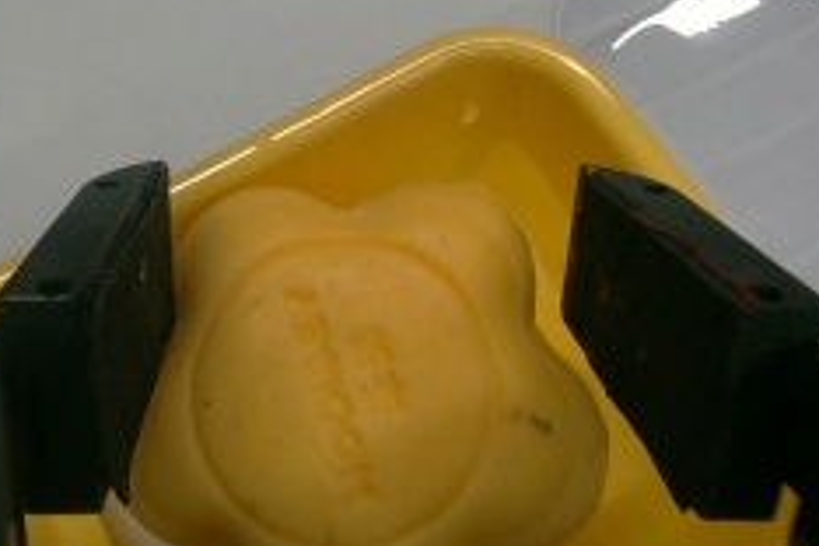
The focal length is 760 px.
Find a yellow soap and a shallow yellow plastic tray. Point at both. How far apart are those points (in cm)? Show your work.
Yellow soap: pixel (372, 442), depth ≈ 7.5 cm
Shallow yellow plastic tray: pixel (484, 110), depth ≈ 12.9 cm
Offset in the image plane ≈ 4.5 cm
Depth offset = 12.9 - 7.5 = 5.4 cm
Straight-line distance = √(offset in the image plane² + depth offset²) = √(4.5² + 5.4²) = 7.0 cm
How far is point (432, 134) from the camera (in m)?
0.130
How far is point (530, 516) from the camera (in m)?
0.075
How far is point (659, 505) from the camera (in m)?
0.113
